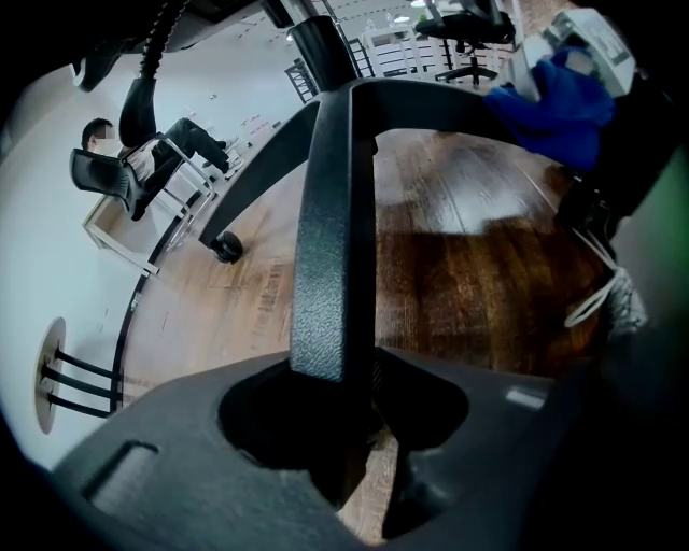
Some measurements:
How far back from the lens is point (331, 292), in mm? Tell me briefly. Point (331, 292) sits 67 millimeters from the camera.
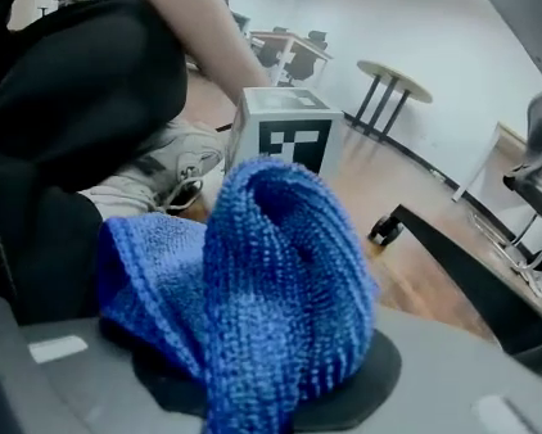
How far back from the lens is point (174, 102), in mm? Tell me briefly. Point (174, 102) sits 196 millimeters from the camera.
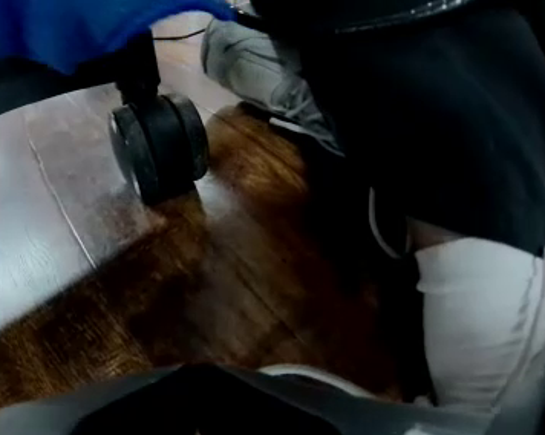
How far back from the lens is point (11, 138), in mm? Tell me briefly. Point (11, 138) sits 152 millimeters from the camera.
